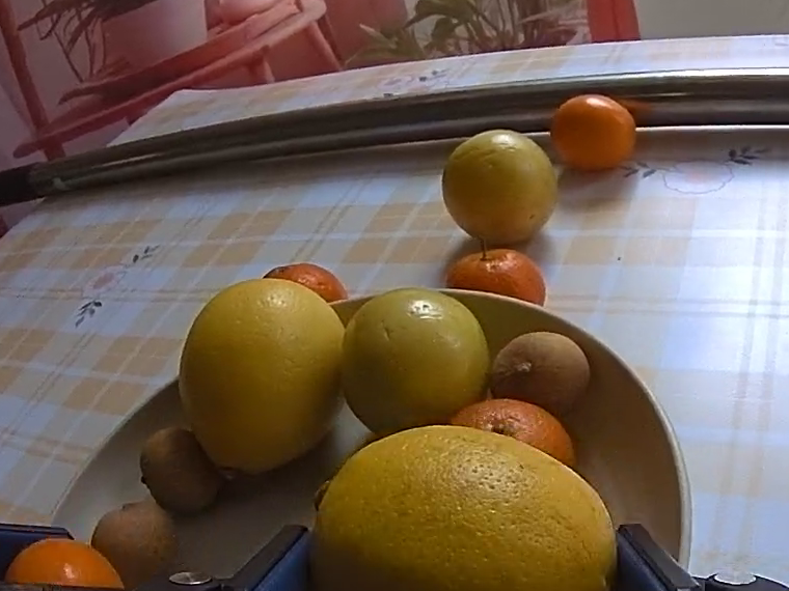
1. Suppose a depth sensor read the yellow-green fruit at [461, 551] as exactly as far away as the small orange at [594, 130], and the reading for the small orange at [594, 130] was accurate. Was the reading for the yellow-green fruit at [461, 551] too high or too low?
Too high
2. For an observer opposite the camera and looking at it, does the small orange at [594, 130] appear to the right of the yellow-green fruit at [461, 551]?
No
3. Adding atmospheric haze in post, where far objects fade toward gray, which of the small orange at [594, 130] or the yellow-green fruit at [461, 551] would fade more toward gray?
The small orange
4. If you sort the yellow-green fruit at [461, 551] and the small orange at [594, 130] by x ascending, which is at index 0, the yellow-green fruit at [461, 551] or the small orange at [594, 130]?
The yellow-green fruit
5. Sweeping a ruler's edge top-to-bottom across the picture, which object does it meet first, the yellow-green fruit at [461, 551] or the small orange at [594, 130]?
The small orange
